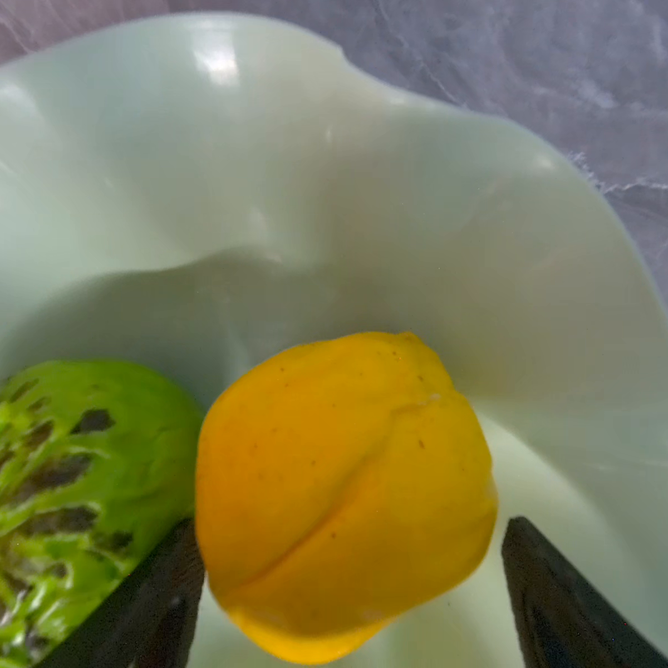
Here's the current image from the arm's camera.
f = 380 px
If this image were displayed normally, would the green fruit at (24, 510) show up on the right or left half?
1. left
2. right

1. left

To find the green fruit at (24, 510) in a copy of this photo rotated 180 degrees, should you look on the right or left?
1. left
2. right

2. right

